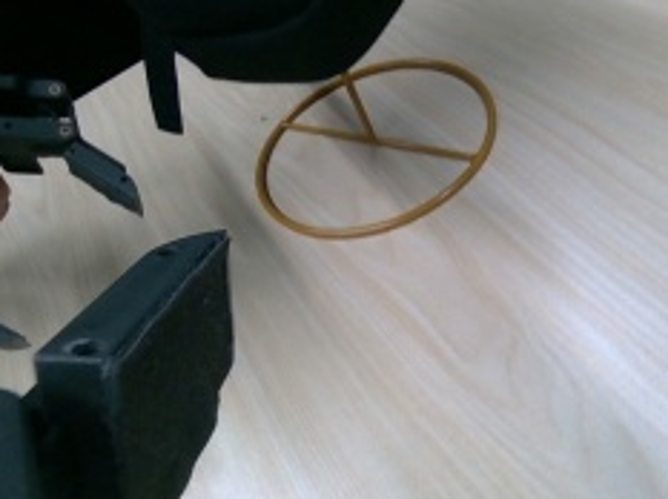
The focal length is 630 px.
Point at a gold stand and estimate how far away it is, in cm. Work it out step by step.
Pixel: (365, 139)
Edges: (264, 205), (489, 92)
Apparent size = sqrt((489 - 264)**2 + (205 - 92)**2) = 252 px
Real size ~ 15.9 cm
Depth = focal length * real size / apparent size = 630 * 15.9 / 252 = 39.8 cm
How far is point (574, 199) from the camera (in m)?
0.32
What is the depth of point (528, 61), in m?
0.41
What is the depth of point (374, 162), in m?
0.39
